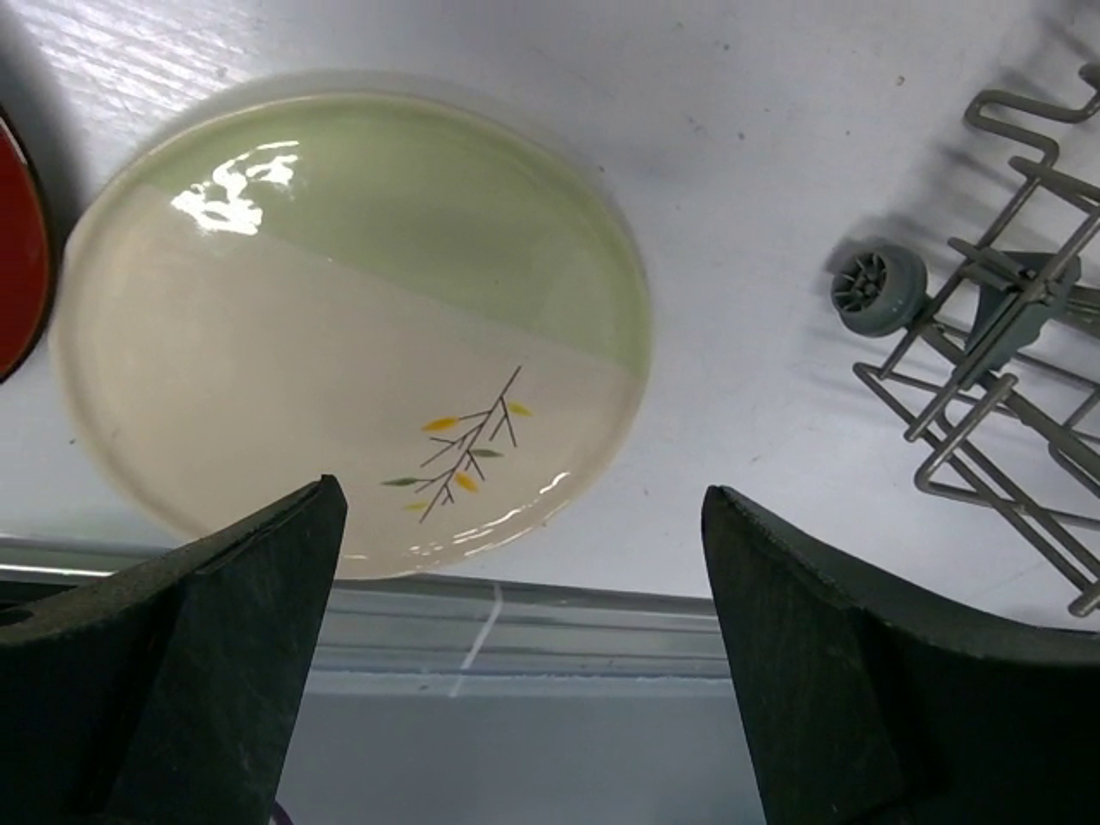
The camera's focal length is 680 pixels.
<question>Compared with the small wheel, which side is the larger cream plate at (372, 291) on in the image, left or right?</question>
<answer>left</answer>
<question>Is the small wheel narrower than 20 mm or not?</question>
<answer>No</answer>
